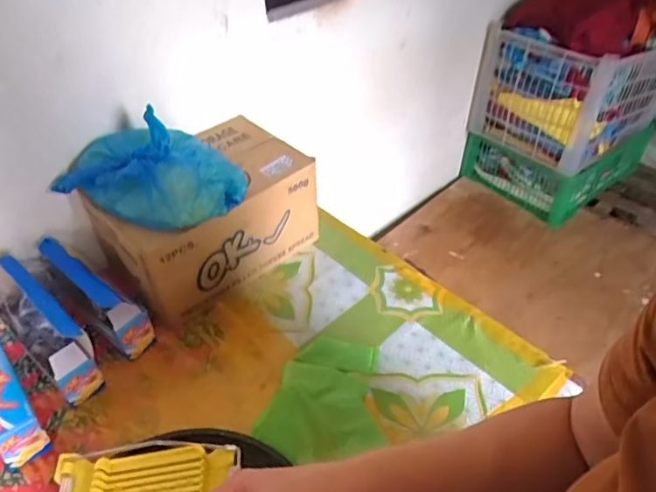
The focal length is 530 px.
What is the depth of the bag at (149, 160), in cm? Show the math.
Opposite edges: (50, 189), (248, 180)
Real size: about 25.0 cm
Size in pixels = sqrt((248 - 50)^2 + (189 - 180)^2) = 198 px
Depth = focal length * real size / size in pixels = 530 * 25.0 / 198 = 66.9 cm
